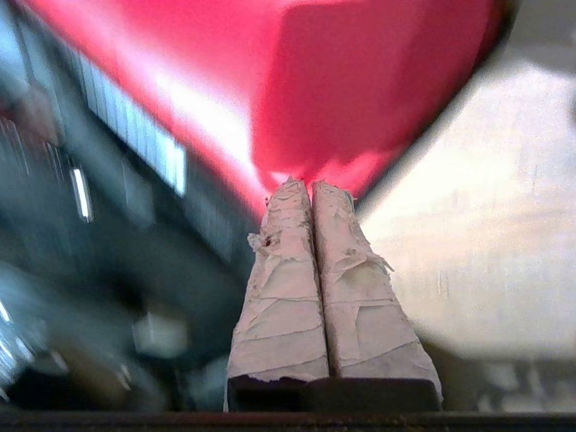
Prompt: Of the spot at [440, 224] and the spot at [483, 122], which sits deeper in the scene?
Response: The spot at [440, 224].

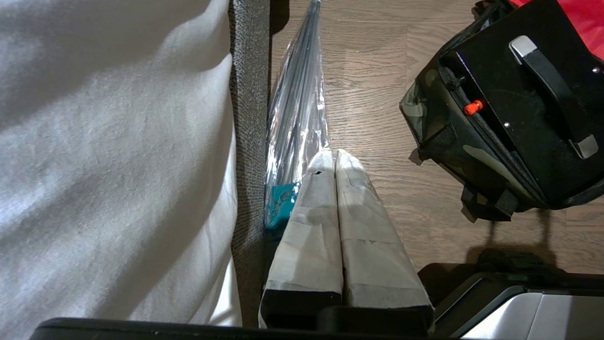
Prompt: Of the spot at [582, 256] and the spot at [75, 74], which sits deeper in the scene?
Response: The spot at [582, 256].

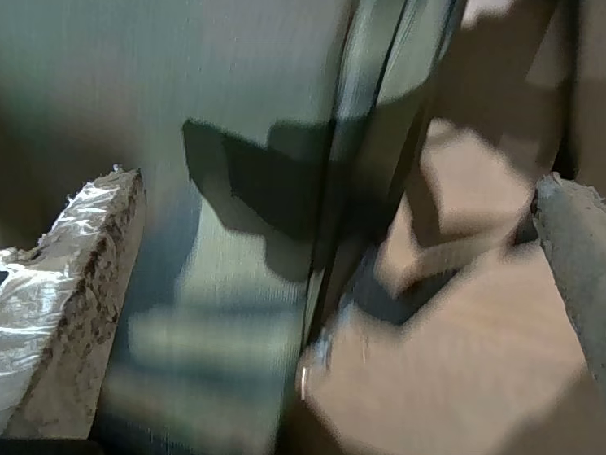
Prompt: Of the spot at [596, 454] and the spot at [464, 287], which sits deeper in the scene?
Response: The spot at [596, 454].

